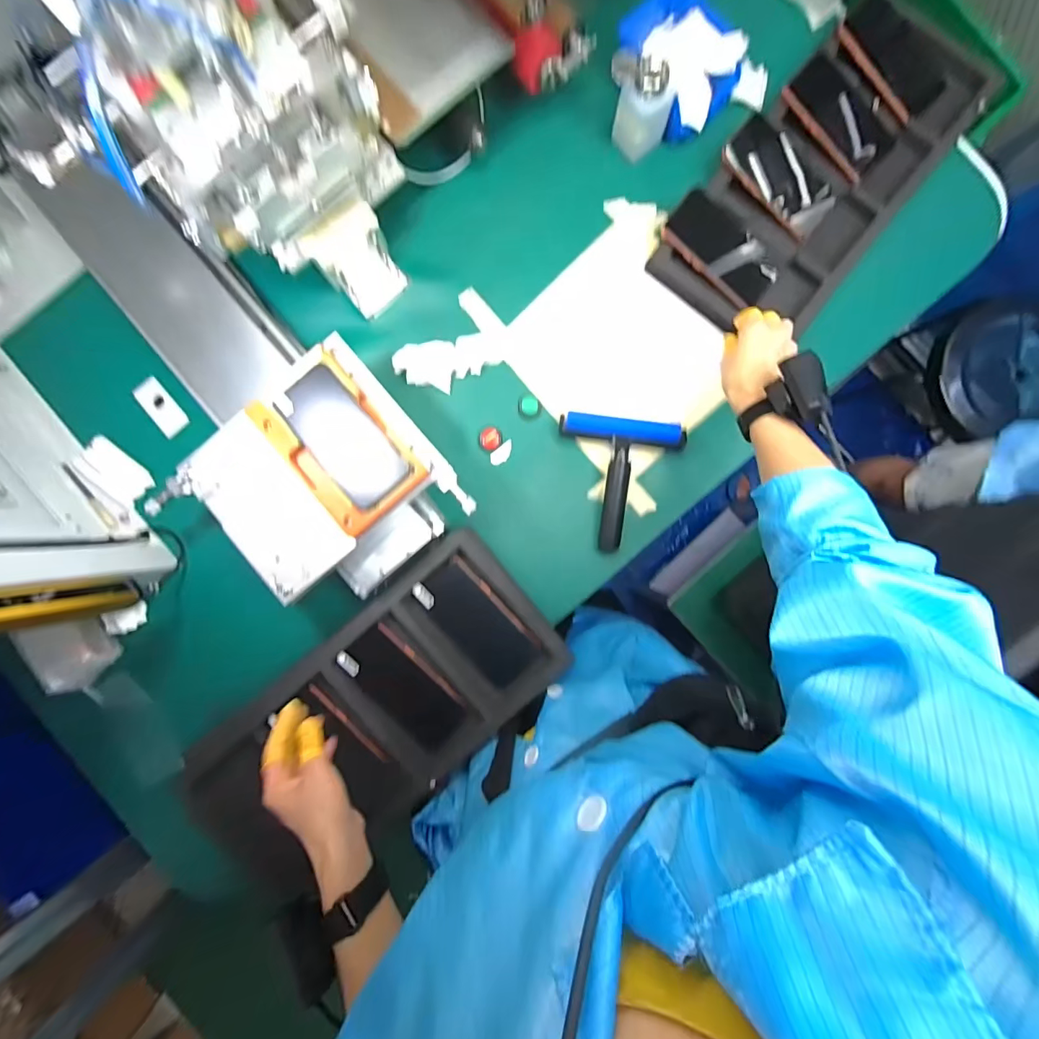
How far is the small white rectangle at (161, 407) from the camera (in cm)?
64.8
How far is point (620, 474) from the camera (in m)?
0.60
